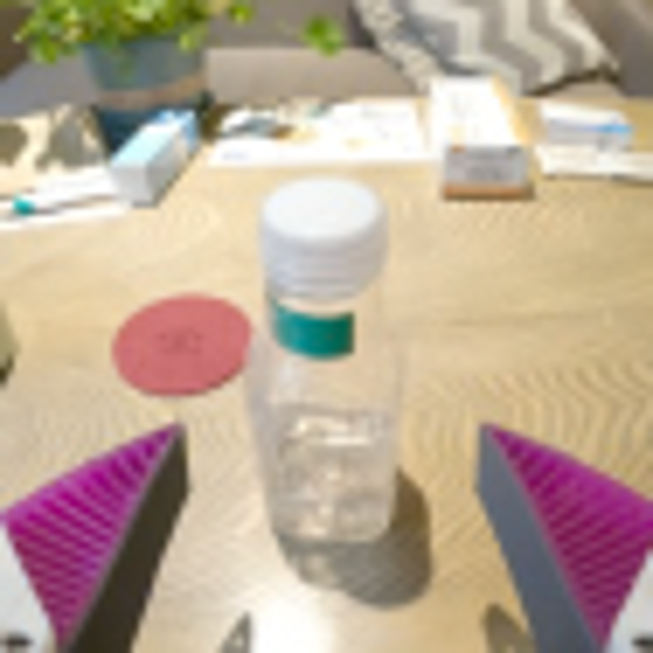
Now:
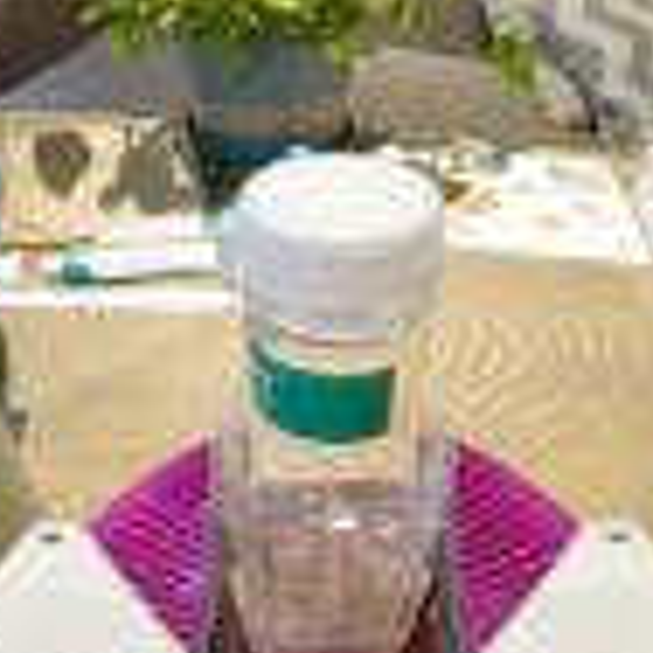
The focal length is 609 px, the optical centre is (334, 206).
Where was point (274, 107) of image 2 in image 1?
[150, 87]
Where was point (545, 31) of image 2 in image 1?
[407, 16]
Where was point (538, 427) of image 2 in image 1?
hidden
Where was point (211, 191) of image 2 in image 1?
[110, 147]
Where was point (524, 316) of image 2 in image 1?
hidden
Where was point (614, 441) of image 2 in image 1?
hidden
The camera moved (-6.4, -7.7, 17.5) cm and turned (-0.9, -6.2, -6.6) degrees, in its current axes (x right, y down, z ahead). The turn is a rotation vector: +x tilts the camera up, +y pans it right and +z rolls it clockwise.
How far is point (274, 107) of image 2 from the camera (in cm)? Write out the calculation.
Same point in image 1: (150, 87)
Lens distortion: too large to triangulate
Depth ≈ 42.6 cm
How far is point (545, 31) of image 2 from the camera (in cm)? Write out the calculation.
Same point in image 1: (407, 16)
Lens distortion: too large to triangulate
Depth ≈ 113.7 cm
